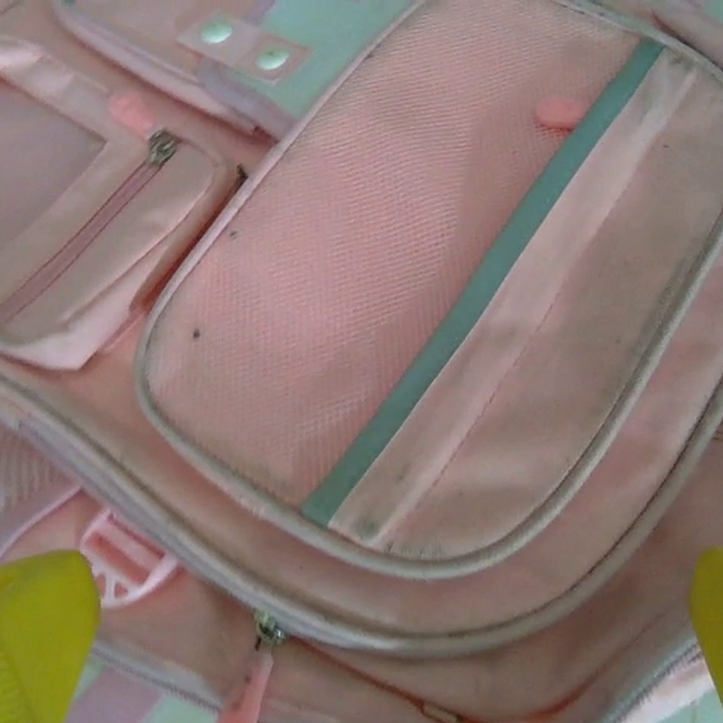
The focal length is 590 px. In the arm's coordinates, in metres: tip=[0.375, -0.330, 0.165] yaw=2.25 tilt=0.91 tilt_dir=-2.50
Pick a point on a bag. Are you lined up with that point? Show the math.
Bag: at (419, 380)
Where the gripper would land, going straight down: (377, 614)
Gap right in the image ~ 0.012 m
Gap up in the image ~ 0.065 m
Image right, in the arm's axes = (cos(yaw), sin(yaw)) = (cos(2.25), sin(2.25)) = (-0.628, 0.778)
Image up, in the arm's axes = (-sin(yaw), cos(yaw)) = (-0.778, -0.628)
Move = gap right * image right + gap up * image up = 0.012 * (-0.628, 0.778) + 0.065 * (-0.778, -0.628) = (-0.058, -0.031) m
Target = tip + move = (0.375, -0.330) + (-0.058, -0.031) = (0.317, -0.361) m
Distance to move = sqrt((-0.058)**2 + (-0.031)**2) = 0.066 m
Lined up (within 0.02 m)? 0.066 >= 0.02, so no
